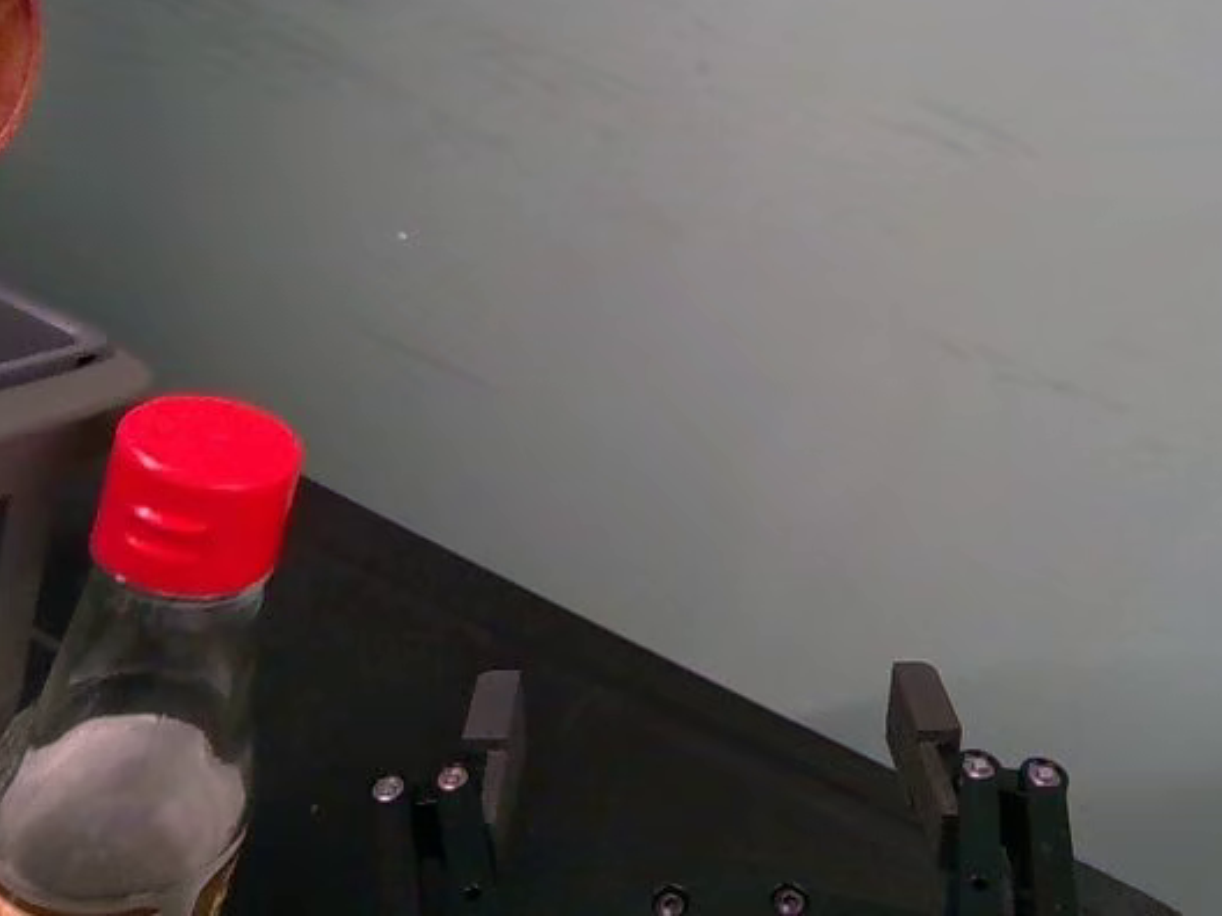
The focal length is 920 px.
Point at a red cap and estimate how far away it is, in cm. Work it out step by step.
Location: (205, 469)
Edges: (174, 595), (220, 399)
Apparent size = sqrt((220 - 174)**2 + (595 - 399)**2) = 201 px
Real size ~ 3.4 cm
Depth = focal length * real size / apparent size = 920 * 3.4 / 201 = 15.6 cm
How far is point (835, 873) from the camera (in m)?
0.348
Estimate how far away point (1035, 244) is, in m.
0.625
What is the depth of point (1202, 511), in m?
0.647
